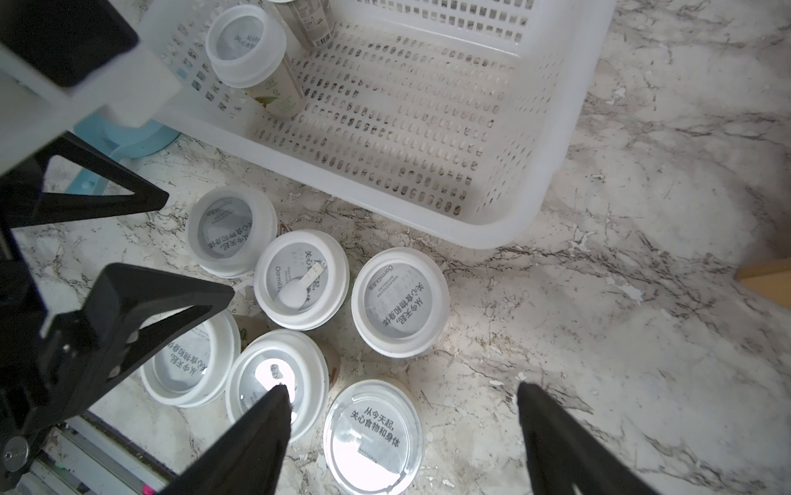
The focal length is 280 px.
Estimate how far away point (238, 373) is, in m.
0.191
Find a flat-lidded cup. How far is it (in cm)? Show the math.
Location: (372, 437)
Opposite edges: (323, 436), (422, 436)
Apparent size = 422 − 323 = 99 px
Physical size ≈ 6.8 cm
Depth = focal length × physical size / apparent size = 280 × 6.8 / 99 = 19.2 cm
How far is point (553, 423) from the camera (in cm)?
7.8
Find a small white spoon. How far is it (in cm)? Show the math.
Location: (300, 287)
Opposite edges: (285, 305), (323, 264)
Apparent size = √((323 − 285)² + (305 − 264)²) = 56 px
Physical size ≈ 4.0 cm
Depth = focal length × physical size / apparent size = 280 × 4.0 / 56 = 20.0 cm
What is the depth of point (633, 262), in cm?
24.9
